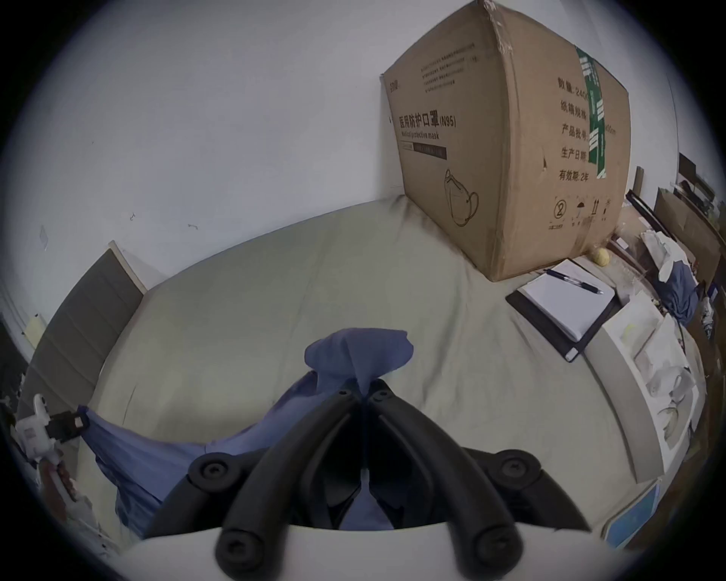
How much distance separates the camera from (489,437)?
0.187m

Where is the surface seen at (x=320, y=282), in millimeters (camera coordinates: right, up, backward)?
(-95, 18, -471)

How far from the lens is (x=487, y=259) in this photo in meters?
0.369

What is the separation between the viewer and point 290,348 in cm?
34.8

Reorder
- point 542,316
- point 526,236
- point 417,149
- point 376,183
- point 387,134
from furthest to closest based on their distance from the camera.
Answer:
point 376,183
point 387,134
point 417,149
point 526,236
point 542,316

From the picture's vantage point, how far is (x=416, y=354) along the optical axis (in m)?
0.296

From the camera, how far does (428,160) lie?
490mm

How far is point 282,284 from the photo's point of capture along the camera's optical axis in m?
0.499

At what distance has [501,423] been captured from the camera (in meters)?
0.193

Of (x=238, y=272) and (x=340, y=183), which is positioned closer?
(x=238, y=272)

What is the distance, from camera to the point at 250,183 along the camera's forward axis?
2.277ft

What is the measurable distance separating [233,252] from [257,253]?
183 mm

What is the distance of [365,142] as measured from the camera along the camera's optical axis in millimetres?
678

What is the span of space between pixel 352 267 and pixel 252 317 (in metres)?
0.252

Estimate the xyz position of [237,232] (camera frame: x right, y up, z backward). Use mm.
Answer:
(-542, 254, -808)

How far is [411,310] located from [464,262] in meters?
0.179

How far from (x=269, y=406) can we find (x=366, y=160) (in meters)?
0.823

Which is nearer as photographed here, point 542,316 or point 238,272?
point 542,316

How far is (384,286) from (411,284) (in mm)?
53

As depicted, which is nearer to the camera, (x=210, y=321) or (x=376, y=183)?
(x=210, y=321)

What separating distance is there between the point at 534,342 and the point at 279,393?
1.304 feet

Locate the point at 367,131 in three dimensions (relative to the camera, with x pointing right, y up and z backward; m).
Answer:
(0.017, 0.585, -0.653)

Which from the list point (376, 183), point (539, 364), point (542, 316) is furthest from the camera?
point (376, 183)
